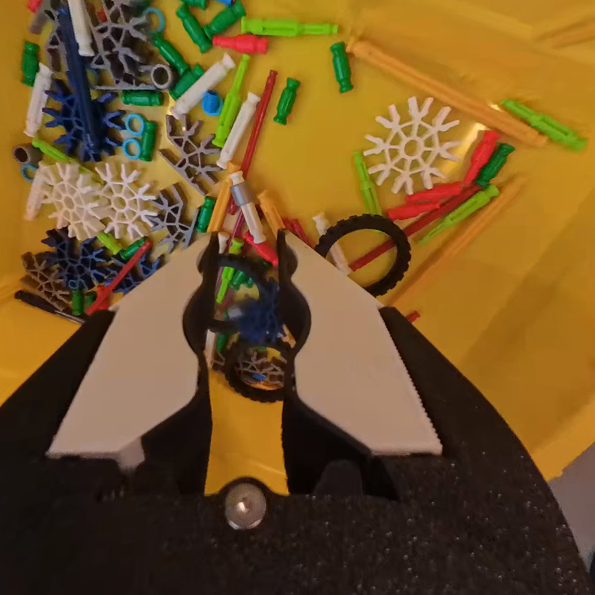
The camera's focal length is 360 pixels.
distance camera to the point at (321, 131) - 15.4 cm
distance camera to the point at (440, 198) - 16.4 cm
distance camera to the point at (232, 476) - 17.6 cm
